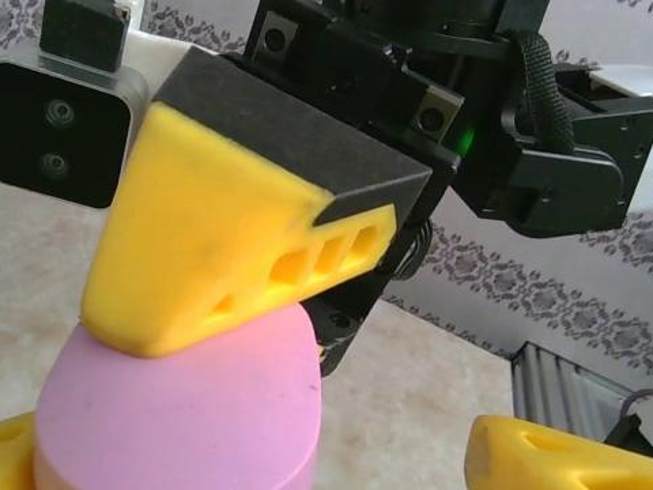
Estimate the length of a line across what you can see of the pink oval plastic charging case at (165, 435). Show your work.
True size ≈ 3.6 cm
Opposite edges: (37, 435), (317, 435)
Apparent size = 317 - 37 = 280 px
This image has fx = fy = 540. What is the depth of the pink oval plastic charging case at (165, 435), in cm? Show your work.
Depth = focal length × true size / apparent size = 540 × 3.6 / 280 = 6.9 cm
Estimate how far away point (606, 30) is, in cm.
60.2
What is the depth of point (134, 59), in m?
0.16
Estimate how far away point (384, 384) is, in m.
0.60
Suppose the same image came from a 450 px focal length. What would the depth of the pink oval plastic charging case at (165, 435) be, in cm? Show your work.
Depth = focal length × true size / apparent size = 450 × 3.6 / 280 = 5.8 cm
